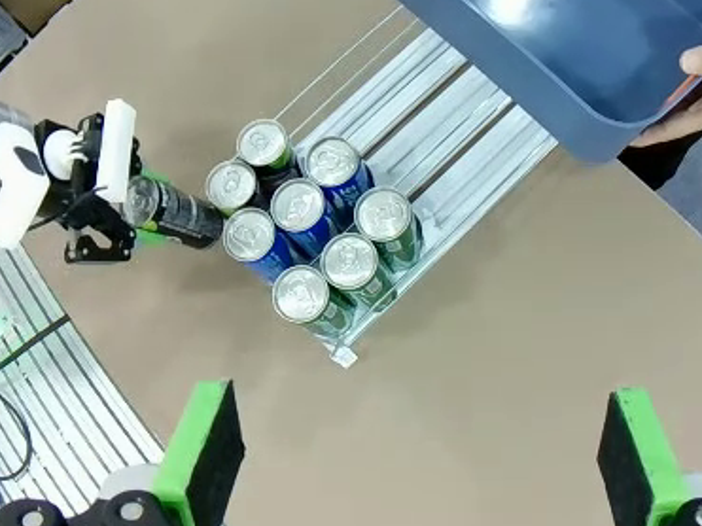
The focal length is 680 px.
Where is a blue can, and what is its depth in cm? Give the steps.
Pixel: (252, 241)
Edge pixels: (236, 261), (276, 229)
Size in pixels = sqrt((276 - 236)^2 + (261 - 229)^2) = 51 px
Actual size: about 4.8 cm
Depth = focal length * actual size / size in pixels = 680 * 4.8 / 51 = 64.0 cm
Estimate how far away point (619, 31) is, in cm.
56.7
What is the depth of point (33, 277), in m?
0.939
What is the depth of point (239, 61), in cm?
84.2
